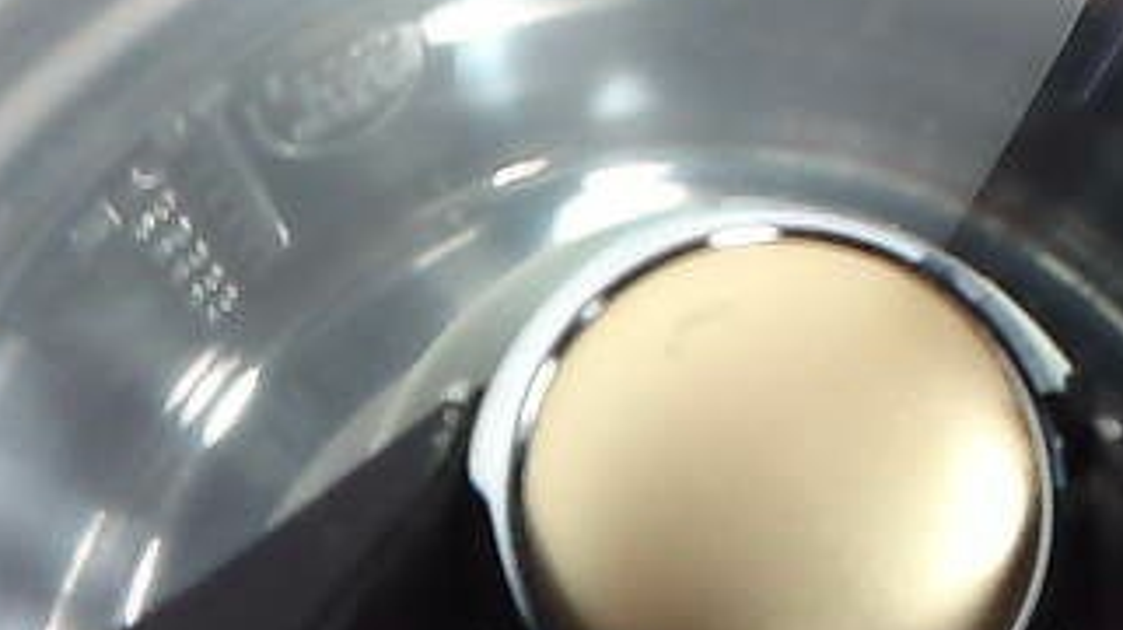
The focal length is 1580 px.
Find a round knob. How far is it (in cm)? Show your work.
Pixel: (785, 463)
Endpoints: (523, 502), (1044, 502)
Span in pixels = 1044 - 523 = 521 px
Physical span: about 3.5 cm
Distance from the camera = focal length * physical span / span in pixels = 1580 * 3.5 / 521 = 10.6 cm
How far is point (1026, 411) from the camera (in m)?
0.11
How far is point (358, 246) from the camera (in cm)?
20.3
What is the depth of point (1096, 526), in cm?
10.9
